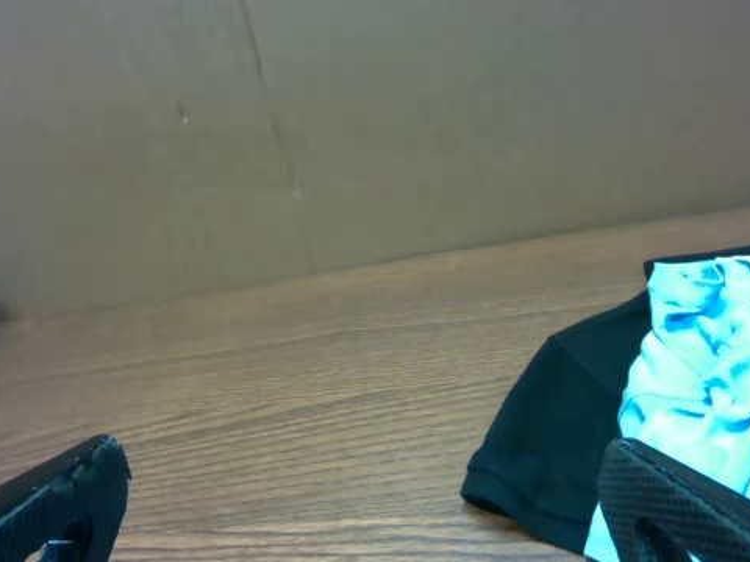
(1) For the part of the black garment seen at (535,461) to be kept by the crop, which half of the frame should be trimmed off, right or left?
Solution: left
(2) Which way, left or right, should you tell someone standing in front of the camera and facing it to turn so the light blue T-shirt seen at (747,389) is straight ahead?
Solution: left
